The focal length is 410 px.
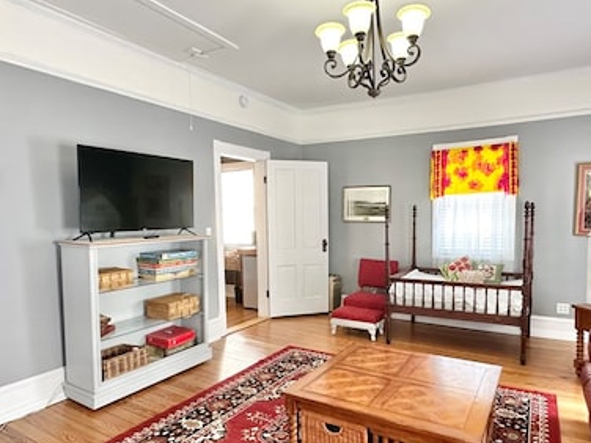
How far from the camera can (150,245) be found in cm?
371

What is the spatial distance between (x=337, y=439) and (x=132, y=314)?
2382mm

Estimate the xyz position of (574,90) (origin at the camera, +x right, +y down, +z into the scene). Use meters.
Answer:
(2.92, -1.35, 4.29)

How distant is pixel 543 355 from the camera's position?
3828 mm

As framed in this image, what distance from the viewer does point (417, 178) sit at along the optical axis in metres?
5.19

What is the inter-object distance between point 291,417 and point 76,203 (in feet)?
7.79

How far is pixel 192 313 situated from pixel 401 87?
347 cm

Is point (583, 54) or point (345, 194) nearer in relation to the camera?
point (583, 54)

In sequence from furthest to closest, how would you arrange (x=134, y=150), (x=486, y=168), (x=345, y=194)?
(x=345, y=194) → (x=486, y=168) → (x=134, y=150)

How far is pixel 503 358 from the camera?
12.3 feet

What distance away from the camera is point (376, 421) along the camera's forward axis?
72.8 inches

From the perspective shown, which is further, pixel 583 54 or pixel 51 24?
pixel 583 54

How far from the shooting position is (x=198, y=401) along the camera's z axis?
2950 millimetres

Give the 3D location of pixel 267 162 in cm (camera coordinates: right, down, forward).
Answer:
(-35, -74, 533)

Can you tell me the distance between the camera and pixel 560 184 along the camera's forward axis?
14.4 ft

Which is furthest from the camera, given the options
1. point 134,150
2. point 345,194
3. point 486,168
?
point 345,194

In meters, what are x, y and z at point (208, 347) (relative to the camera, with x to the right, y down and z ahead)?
(-0.84, 1.24, 3.87)

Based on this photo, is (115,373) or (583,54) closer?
(115,373)

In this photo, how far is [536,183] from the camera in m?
4.51

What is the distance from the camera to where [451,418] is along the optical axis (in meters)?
1.81

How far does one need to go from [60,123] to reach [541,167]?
15.4ft

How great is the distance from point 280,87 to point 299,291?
2617 millimetres

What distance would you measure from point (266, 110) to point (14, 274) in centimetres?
345
